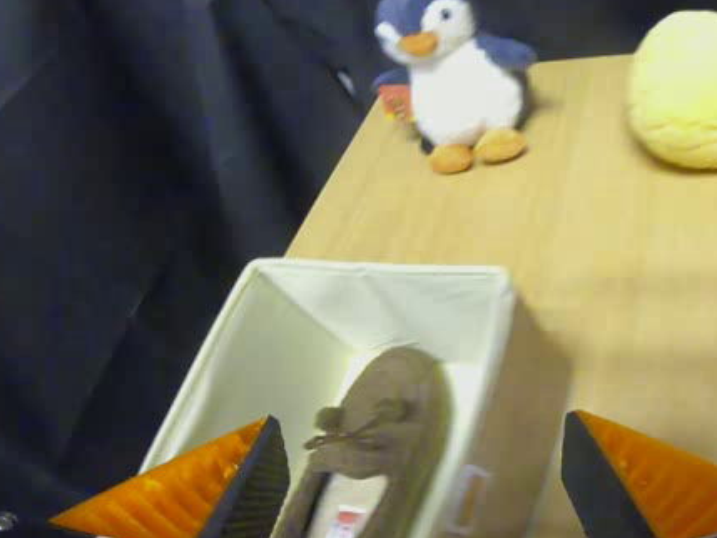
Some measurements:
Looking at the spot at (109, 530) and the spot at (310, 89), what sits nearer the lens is the spot at (109, 530).
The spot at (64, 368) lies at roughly 74.5 centimeters from the camera.
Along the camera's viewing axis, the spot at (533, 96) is 60.0 centimeters out.
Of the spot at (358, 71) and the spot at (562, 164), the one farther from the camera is the spot at (358, 71).
